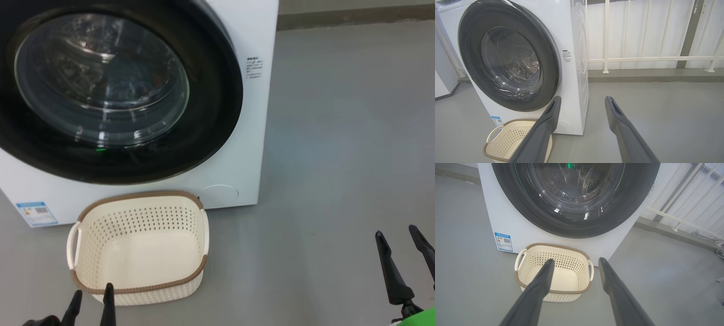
Checking: how far is the white railing at pixel 649,59 from my camera right now? (in mm) Answer: 1191 mm
How far does the camera sit from the spot at 472,126? (in mm) Answer: 765 mm
How far away does the spot at 680,75 sit from the point where this was shot? (in mm) Answer: 1127 mm
What depth does the camera see the spot at 605,155 at? (in mm) Answer: 525 mm
Could you estimate how far the spot at 675,40 is from the camera? (in mm) Answer: 1107 mm
What's the camera's distance to the spot at 485,57? (in mm) Answer: 499 mm
Answer this for the image: the spot at 640,81 closer to the camera than the spot at 626,101? Answer: No
how far away is the spot at 626,101 from the white railing at pixel 649,59
(in mm) Answer: 620 mm
